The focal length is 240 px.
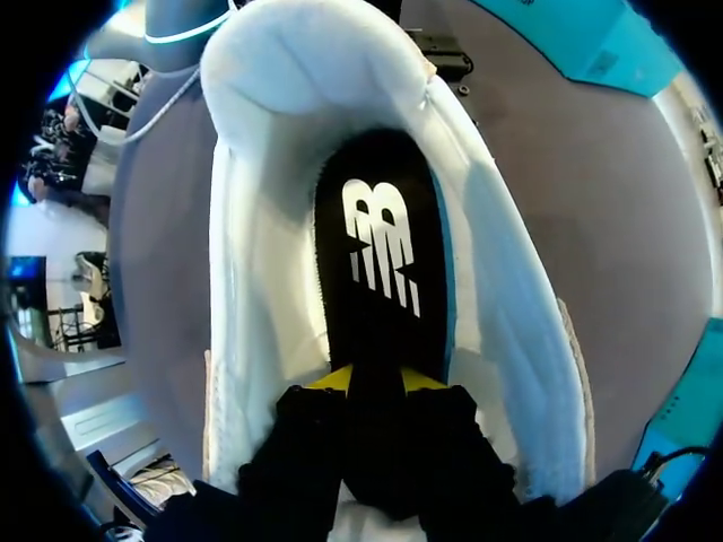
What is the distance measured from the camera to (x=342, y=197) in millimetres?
98

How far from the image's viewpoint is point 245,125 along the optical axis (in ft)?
0.15

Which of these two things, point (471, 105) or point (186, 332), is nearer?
point (471, 105)

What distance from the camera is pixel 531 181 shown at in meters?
0.12

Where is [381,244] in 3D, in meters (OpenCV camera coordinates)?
(0.002, -0.013, 0.095)

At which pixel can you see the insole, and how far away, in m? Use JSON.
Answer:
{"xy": [384, 250], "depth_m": 0.095}

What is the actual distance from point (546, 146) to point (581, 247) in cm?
7.7

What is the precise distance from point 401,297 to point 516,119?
0.514ft

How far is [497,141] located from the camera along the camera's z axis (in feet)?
0.41

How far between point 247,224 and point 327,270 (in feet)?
0.15

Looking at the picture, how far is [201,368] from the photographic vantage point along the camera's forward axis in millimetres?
153

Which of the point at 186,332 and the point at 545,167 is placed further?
the point at 186,332

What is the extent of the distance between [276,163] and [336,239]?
1.68 inches

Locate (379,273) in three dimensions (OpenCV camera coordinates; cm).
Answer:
(0.1, -0.2, 9.8)

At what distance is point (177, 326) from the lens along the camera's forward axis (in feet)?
0.51

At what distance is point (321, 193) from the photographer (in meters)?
0.10

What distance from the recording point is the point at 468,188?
54 mm

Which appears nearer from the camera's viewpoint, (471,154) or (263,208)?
(471,154)
